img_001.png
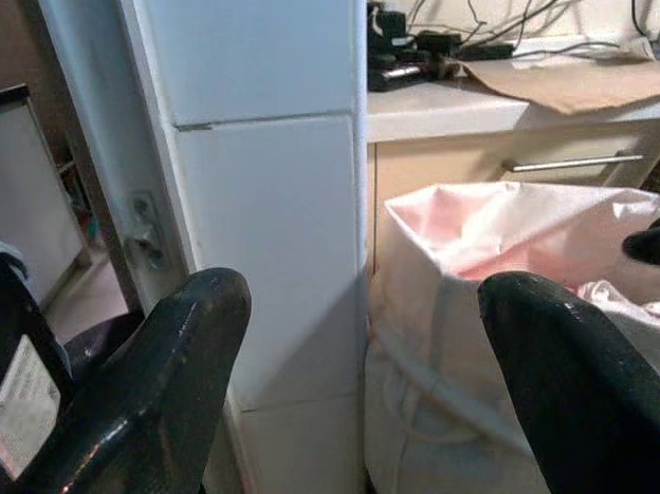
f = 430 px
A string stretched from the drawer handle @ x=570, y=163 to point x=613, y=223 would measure 5.5in.
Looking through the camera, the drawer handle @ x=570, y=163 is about 24.5in away.
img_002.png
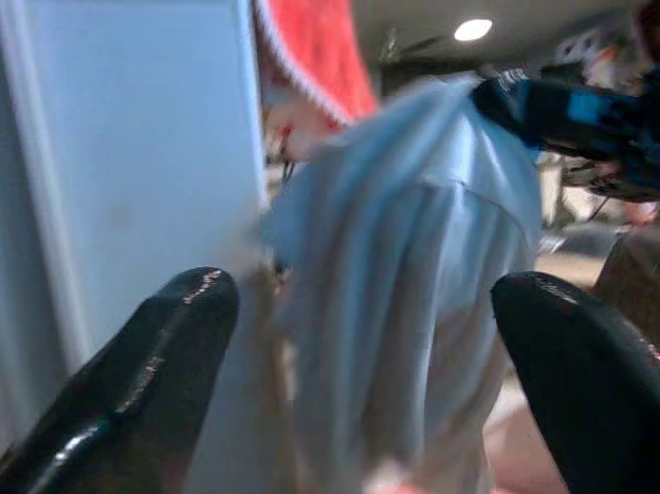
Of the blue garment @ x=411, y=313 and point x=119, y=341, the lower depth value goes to point x=119, y=341.
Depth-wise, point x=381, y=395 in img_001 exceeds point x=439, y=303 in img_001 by 2.7in.
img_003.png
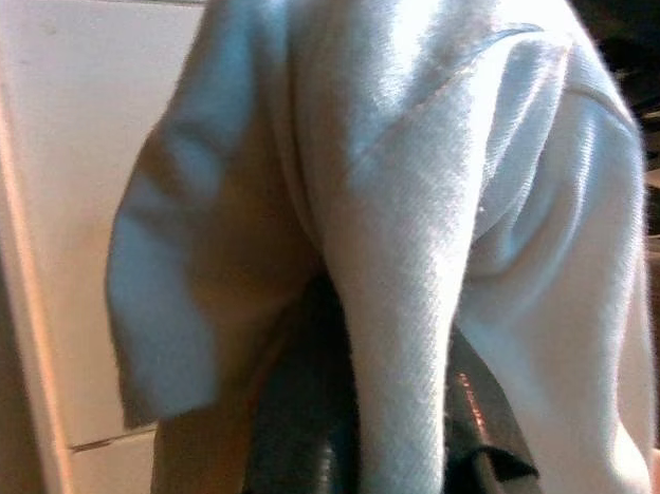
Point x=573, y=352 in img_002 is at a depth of 2.9in.
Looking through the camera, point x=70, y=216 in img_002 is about 11.4in away.
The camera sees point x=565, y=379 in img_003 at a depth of 3.6in.
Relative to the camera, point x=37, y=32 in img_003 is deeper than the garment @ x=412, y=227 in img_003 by 7.6in.
